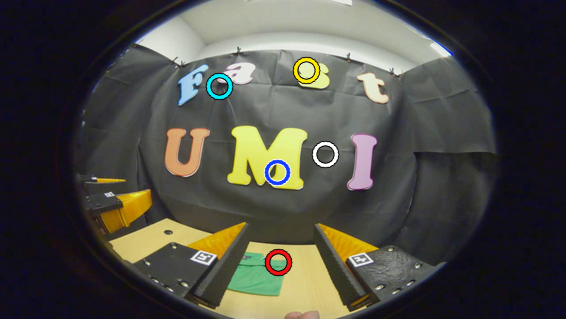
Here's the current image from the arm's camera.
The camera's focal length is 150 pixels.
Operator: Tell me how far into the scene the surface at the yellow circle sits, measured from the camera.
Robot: 0.659 m
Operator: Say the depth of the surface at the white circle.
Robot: 0.630 m
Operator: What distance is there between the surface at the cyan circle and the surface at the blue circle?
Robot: 0.644 m
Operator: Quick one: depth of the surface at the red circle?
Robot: 0.466 m
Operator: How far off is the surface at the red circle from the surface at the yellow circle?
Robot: 1.125 m
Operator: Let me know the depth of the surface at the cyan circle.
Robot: 0.637 m
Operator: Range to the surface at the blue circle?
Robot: 0.631 m
